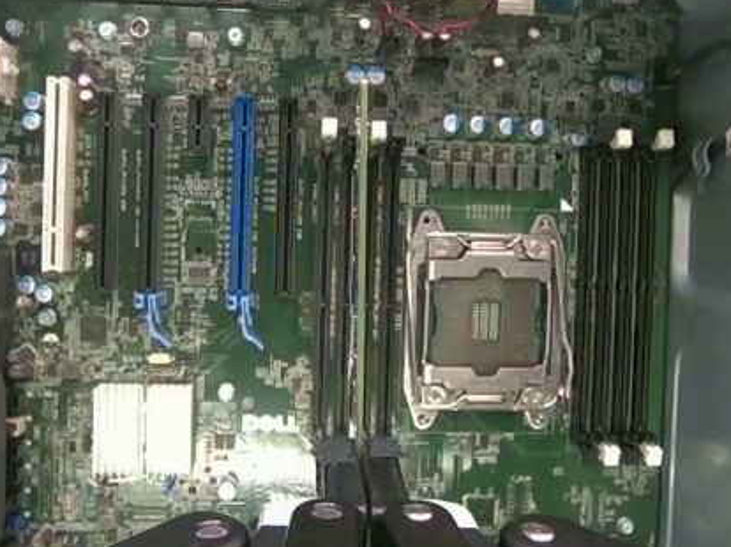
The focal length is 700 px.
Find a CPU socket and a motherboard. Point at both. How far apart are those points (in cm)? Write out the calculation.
CPU socket: pixel (484, 293), depth ≈ 32.9 cm
Motherboard: pixel (288, 228), depth ≈ 32.4 cm
Gap in the image plane ≈ 9.7 cm
Depth gap = 32.9 − 32.4 = 0.5 cm
Distance = √(gap in the image plane² + depth gap²) = √(9.7² + 0.5²) = 9.7 cm
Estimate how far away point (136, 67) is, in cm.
32.0
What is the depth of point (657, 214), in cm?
33.6
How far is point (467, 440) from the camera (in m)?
0.333
